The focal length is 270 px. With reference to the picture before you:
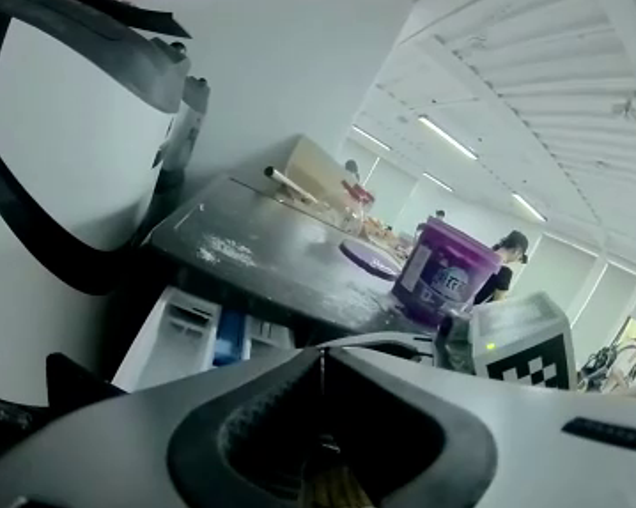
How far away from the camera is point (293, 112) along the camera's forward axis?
4.815ft

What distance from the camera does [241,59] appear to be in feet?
4.102

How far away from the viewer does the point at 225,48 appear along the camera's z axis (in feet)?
3.934

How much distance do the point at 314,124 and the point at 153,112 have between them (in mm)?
1305

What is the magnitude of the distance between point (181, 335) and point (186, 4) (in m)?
1.729

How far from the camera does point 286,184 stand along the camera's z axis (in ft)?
3.203

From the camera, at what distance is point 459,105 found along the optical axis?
280.3cm

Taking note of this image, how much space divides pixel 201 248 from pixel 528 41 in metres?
2.483

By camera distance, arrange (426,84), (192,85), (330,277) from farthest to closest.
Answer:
(426,84) > (192,85) > (330,277)

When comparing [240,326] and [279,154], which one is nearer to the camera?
[240,326]

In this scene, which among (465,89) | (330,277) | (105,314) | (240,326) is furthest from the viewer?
(465,89)

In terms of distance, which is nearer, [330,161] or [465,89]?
[330,161]

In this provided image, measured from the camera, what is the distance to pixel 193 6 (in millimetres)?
1033

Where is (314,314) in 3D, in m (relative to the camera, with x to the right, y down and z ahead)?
(-0.004, 0.068, 0.302)

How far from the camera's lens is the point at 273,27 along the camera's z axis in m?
1.197

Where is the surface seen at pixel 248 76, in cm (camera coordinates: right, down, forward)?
(-40.2, -100.7, 131.0)

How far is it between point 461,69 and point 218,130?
2334 millimetres

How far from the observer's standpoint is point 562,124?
1.952 meters

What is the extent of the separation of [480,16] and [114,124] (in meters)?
2.384

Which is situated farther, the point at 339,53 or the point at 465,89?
the point at 465,89

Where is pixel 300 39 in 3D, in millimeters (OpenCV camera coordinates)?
(-106, -1242, 1267)

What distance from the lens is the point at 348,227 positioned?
3.842 ft

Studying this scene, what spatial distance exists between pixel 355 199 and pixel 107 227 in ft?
2.781
